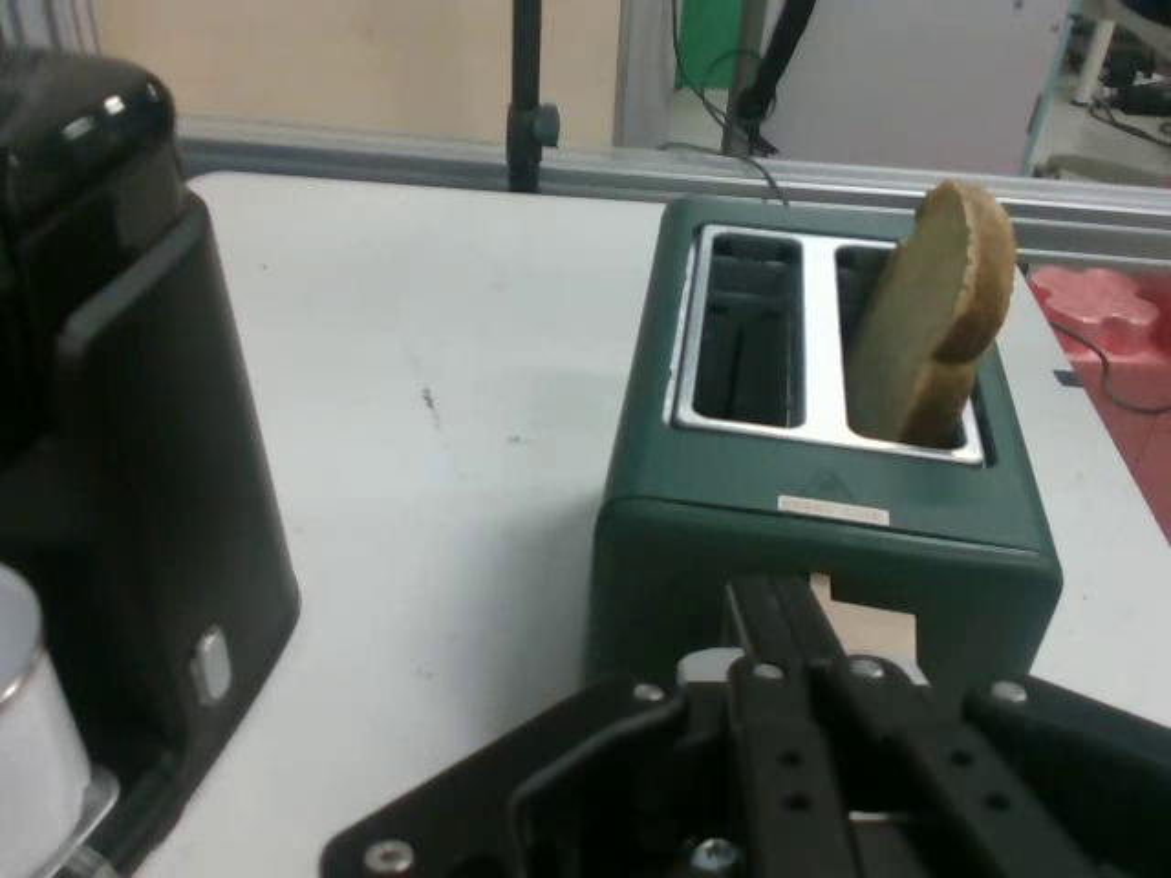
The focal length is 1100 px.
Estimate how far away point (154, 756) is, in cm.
38.7
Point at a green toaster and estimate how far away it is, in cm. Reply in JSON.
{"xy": [824, 531], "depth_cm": 30.1}
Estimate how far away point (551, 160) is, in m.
0.980
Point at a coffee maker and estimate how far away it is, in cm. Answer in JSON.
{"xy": [128, 460], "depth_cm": 33.6}
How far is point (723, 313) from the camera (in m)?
0.462
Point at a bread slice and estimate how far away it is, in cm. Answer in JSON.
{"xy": [934, 311], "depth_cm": 35.1}
